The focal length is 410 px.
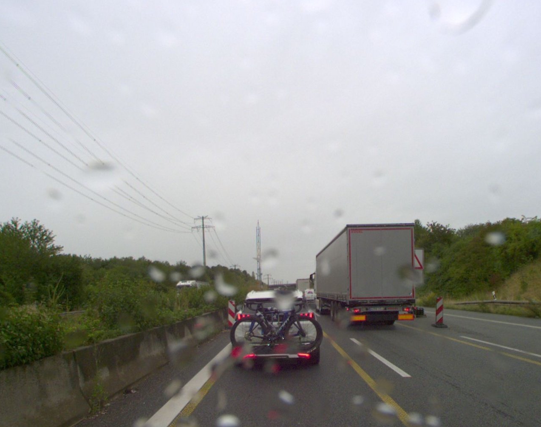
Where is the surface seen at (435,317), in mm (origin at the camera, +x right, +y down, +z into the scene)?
(6662, 4136, 15972)

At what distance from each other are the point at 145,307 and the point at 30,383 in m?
4.27

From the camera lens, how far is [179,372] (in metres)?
7.52

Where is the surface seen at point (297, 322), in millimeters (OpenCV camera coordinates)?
(525, 2084, 7675)

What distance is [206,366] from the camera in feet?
27.0

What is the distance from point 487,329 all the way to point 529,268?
912 inches

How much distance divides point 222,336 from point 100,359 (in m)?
8.42

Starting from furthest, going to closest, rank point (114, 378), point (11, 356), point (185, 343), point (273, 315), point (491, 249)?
point (491, 249)
point (185, 343)
point (273, 315)
point (114, 378)
point (11, 356)

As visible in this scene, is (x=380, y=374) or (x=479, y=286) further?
(x=479, y=286)

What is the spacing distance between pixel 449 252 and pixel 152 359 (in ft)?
144

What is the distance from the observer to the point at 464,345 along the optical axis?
10.4 m

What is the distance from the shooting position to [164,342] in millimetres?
8825

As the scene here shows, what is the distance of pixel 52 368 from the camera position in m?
4.62

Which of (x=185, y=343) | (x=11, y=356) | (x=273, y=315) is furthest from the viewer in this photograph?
(x=185, y=343)

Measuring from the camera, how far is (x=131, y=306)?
25.5ft

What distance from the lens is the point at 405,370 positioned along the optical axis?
722 cm

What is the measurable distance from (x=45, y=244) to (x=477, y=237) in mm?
43115

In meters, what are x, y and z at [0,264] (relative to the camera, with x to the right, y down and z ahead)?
(-28.86, 5.59, 44.32)

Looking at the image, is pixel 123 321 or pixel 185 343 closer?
pixel 123 321

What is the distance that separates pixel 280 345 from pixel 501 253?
3492cm

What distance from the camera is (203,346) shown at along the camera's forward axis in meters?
11.0

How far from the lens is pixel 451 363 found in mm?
7914
